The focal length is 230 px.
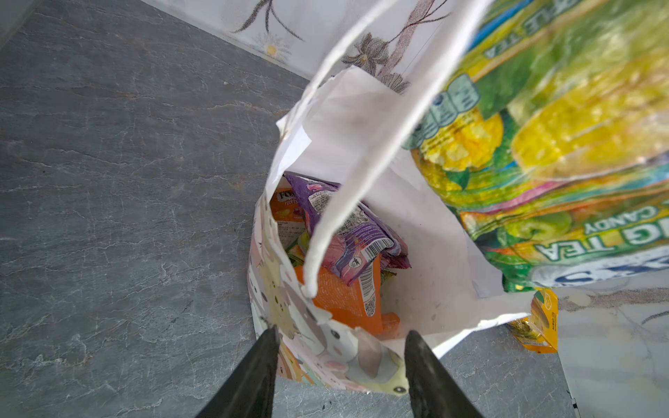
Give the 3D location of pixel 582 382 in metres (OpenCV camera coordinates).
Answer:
(0.652, 0.448, 0.632)

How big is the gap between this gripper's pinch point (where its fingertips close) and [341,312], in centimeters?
10.8

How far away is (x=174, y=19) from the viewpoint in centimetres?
40.2

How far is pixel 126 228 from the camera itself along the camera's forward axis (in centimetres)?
27.6

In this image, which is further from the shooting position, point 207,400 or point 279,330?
point 207,400

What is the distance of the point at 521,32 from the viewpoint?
71 mm

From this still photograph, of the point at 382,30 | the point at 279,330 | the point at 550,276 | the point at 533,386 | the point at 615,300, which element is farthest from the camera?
the point at 615,300

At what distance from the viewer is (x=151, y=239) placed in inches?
11.17

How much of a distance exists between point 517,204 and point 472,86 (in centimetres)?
4.5

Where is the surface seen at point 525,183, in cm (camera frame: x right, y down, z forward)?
(6.7, -0.8, 8.5)

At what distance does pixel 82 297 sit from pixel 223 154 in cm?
22.0

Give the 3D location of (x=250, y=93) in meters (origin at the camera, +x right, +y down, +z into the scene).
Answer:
(-0.167, -0.192, 0.424)

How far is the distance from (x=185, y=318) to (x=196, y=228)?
0.339ft

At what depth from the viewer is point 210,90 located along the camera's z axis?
0.39 meters

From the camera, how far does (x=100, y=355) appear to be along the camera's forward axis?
23.4 cm

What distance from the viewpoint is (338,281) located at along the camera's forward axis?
20.3cm

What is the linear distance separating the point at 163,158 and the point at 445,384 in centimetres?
39.0

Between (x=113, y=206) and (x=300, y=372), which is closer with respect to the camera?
(x=300, y=372)

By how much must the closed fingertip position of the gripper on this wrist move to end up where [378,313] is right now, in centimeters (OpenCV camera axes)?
(3.4, 4.1, 12.0)

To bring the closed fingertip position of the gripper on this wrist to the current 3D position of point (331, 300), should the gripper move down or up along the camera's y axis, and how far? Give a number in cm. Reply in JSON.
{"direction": "down", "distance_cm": 2.4}

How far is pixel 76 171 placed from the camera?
0.27 metres

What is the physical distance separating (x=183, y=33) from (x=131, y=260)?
0.36m

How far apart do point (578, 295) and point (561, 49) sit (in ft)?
2.99

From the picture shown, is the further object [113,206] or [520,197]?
[113,206]

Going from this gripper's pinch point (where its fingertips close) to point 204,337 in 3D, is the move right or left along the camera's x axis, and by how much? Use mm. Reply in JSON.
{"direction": "left", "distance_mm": 162}

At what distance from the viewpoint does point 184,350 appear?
0.26 meters

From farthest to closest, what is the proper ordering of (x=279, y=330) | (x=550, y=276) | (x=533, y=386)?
(x=533, y=386), (x=279, y=330), (x=550, y=276)
